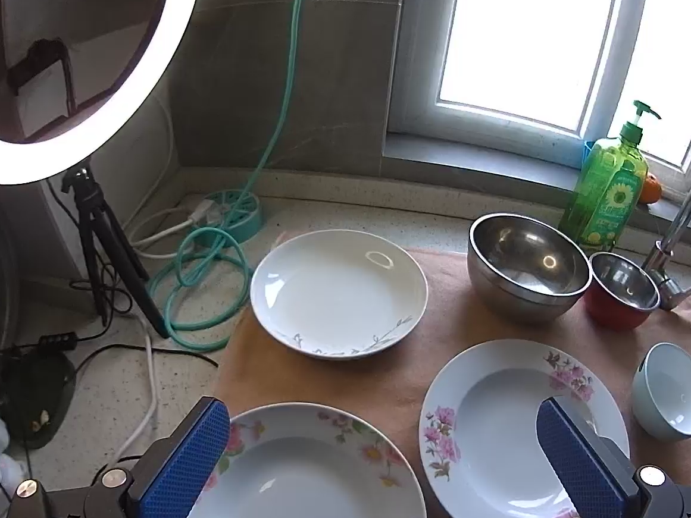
Which way in the image, up or down, should the robot move the white plate @ column 339, row 293 to put it at the rose plate @ column 302, row 516? Return JSON. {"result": "down"}
Is the white plate @ column 339, row 293 too wide for the fingers, given they open to 3 inches? Return JSON. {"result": true}
Relative to where the rose plate @ column 302, row 516 is, is the white plate @ column 339, row 293 closer to the lens or farther from it? Return JSON. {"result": "farther"}
